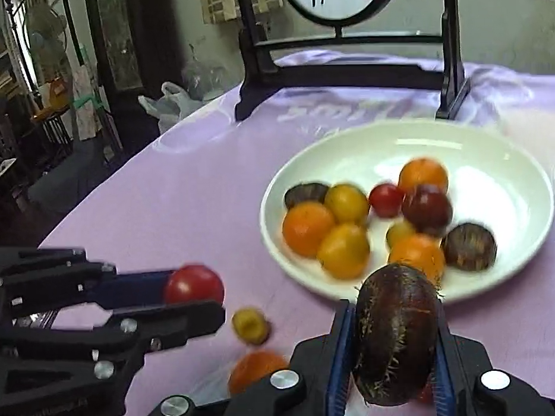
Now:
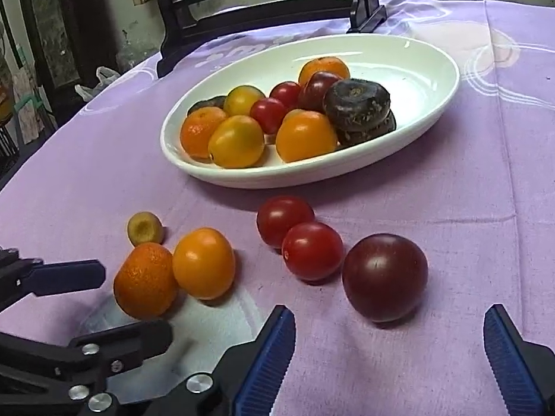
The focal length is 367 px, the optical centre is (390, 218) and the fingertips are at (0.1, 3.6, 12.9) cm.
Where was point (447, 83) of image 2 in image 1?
[542, 208]
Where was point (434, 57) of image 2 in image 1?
[530, 171]
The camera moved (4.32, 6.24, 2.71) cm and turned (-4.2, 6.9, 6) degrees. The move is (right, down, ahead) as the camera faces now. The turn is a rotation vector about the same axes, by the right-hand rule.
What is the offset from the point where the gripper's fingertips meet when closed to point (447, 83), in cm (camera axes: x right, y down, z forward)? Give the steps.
In image 1: (542, 208)
Lens distortion: small
Without the rotation = (542, 208) rotated by (4.2, -6.9, -6) degrees = (490, 169)
Disparity in y = 169 - 83 = 86 px
Pixels from centre = 169 - 218 = -49 px
Depth = (focal length · move down - pixels from centre · move ahead) / disparity = (367 · 6.24 - (-49) · 2.71) / 86 = (2290.08 - (-132.79)) / 86 = 2422.87 / 86 = 28.2 cm
Right of the camera ≈ 4.6 cm
Down from the camera ≈ -10.9 cm
From the fingertips = (right, down, depth) - fingertips = (4.6, -10.9, 28.2) - (0.1, 3.6, 12.9) = (4.5, -14.5, 15.3) cm
Would closing now pinch that exact spot? no
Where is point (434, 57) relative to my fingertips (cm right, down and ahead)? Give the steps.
In image 1: (530, 171)
Lens distortion: too large to triangulate
Depth ≈ 31.2 cm
Right of the camera ≈ 4.0 cm
Down from the camera ≈ -14.7 cm
From the fingertips = (right, down, depth) - fingertips = (4.0, -14.7, 31.2) - (0.1, 3.6, 12.9) = (3.9, -18.3, 18.3) cm
Would closing now pinch that exact spot? no
